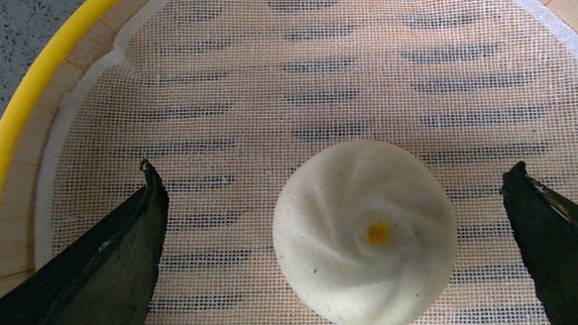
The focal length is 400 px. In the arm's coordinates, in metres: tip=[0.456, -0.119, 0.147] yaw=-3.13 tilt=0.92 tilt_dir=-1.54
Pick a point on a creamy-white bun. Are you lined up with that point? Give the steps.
Creamy-white bun: pixel (365, 227)
Going straight down, the gripper lands at: (325, 196)
Gap right in the picture ≈ 0.011 m
Gap up in the picture ≈ -0.008 m
Picture right, in the arm's axes = (cos(yaw), sin(yaw)) = (cos(-3.13), sin(-3.13)) = (-1.000, -0.012)
Picture up, in the arm's axes = (-sin(yaw), cos(yaw)) = (0.012, -1.000)
Move = gap right · picture right + gap up · picture up = 0.011 · (-1.000, -0.012) + (-0.008) · (0.012, -1.000) = (-0.011, 0.008) m
Goal = tip + move = (0.456, -0.119) + (-0.011, 0.008) = (0.445, -0.111) m
Length of the move = √((-0.011)² + 0.008²) = 0.014 m
Lined up (within 0.02 m)? 0.014 < 0.02, so yes
